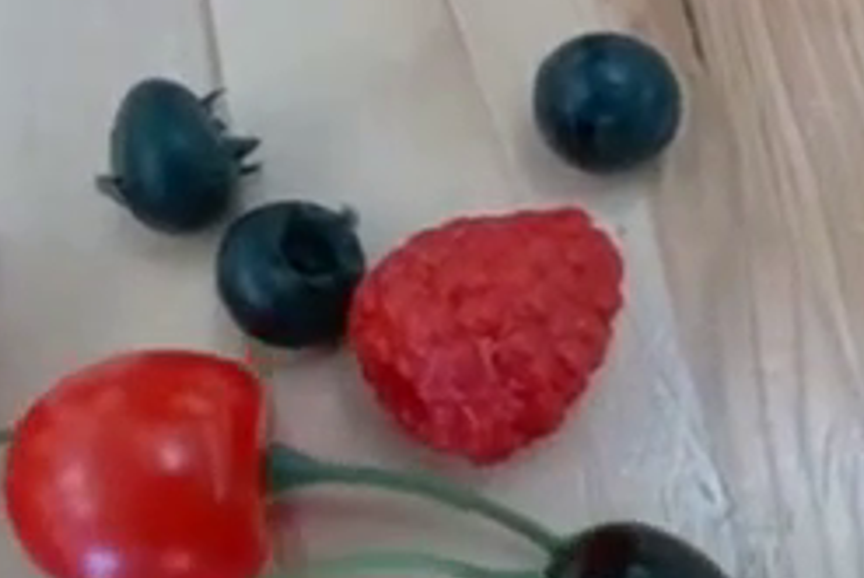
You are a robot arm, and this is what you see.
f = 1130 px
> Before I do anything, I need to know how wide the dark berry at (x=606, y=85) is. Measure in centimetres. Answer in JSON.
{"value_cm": 1.5}
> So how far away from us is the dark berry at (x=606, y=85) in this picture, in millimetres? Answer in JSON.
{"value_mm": 115}
